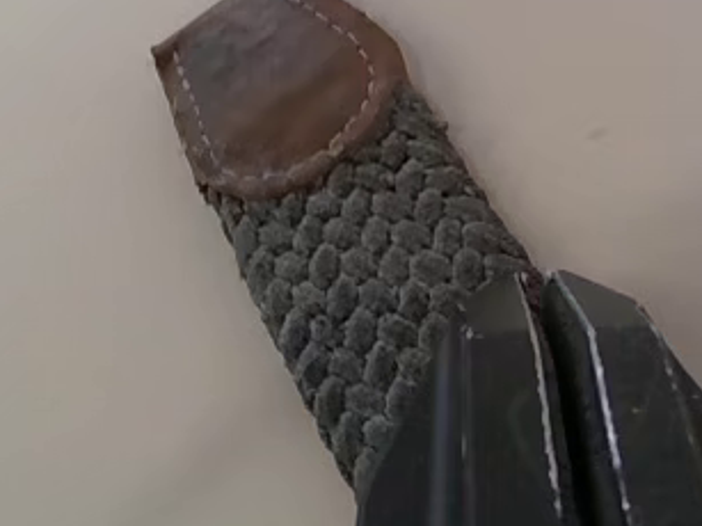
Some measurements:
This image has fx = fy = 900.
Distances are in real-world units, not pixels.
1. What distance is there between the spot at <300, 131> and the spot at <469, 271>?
3.1 cm
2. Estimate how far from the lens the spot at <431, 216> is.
10.6 cm
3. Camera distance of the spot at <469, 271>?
10.1 cm
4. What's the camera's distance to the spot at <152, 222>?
13.5 cm
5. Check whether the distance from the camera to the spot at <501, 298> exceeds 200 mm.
nope
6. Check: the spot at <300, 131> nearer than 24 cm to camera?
yep
